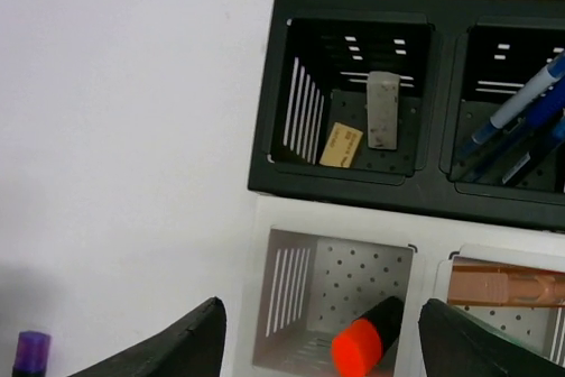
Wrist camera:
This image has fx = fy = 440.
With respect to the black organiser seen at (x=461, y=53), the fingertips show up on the left side of the frame.
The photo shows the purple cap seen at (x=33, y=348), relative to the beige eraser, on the left.
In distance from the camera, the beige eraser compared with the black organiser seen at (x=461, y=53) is farther.
